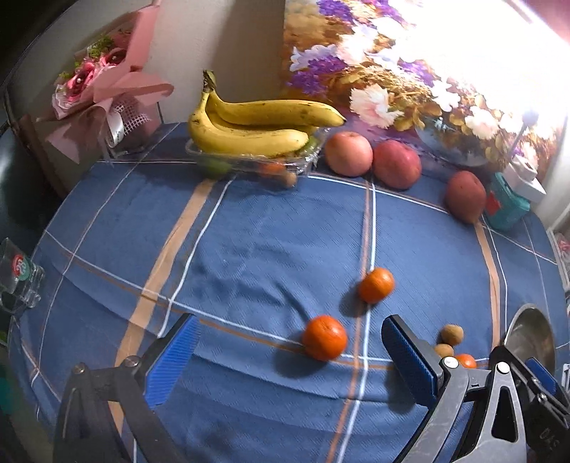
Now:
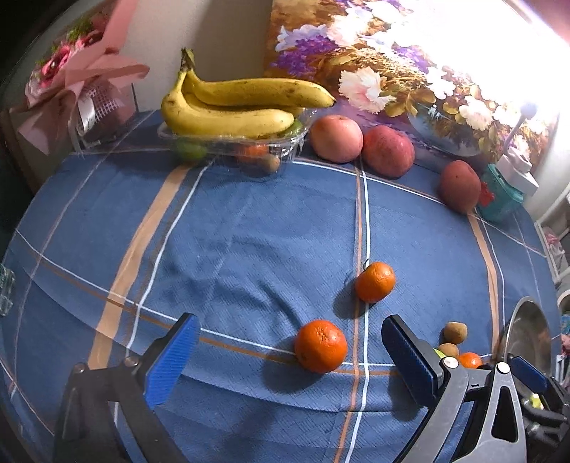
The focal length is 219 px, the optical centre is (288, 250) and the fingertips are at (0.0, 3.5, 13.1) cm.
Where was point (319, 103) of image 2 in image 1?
[330, 123]
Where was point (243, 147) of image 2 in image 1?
[262, 165]
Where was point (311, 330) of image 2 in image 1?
[316, 323]
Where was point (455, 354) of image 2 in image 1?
[451, 355]
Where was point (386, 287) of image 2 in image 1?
[384, 290]
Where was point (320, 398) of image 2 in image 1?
[322, 385]
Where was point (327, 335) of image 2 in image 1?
[329, 328]
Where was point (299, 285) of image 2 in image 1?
[309, 286]
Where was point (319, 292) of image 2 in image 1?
[327, 292]
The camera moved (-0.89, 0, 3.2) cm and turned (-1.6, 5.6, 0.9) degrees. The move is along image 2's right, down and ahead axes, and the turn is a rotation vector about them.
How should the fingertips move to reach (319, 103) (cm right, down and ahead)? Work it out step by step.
In image 1: (330, 123)
Lens distortion: too large to triangulate
Depth ≈ 21.3 cm
Right of the camera ≈ 3.6 cm
Down from the camera ≈ -17.1 cm
From the fingertips = (right, down, depth) - fingertips = (3.6, -17.1, 21.3) - (0.0, 3.5, 13.1) = (3.6, -20.6, 8.2) cm
Would closing now pinch that exact spot? no
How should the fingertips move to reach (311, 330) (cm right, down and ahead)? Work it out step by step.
In image 1: (316, 323)
Lens distortion: small
Without the rotation = (316, 323) rotated by (1.6, -5.6, -0.9) degrees = (295, 315)
Shift in x = 295 - 311 = -16 px
Pixels from centre = 295 - 288 = 7 px
Depth = (focal length · move right - pixels from centre · move ahead) / shift = (219 · (-0.89) - 7 · 3.2) / (-16) = (-194.91 - 22.4) / (-16) = -217.31 / (-16) = 13.6 cm
Right of the camera ≈ 1.5 cm
Down from the camera ≈ 5.3 cm
From the fingertips = (right, down, depth) - fingertips = (1.5, 5.3, 13.6) - (0.0, 3.5, 13.1) = (1.5, 1.8, 0.5) cm
Would closing now pinch that exact spot? no
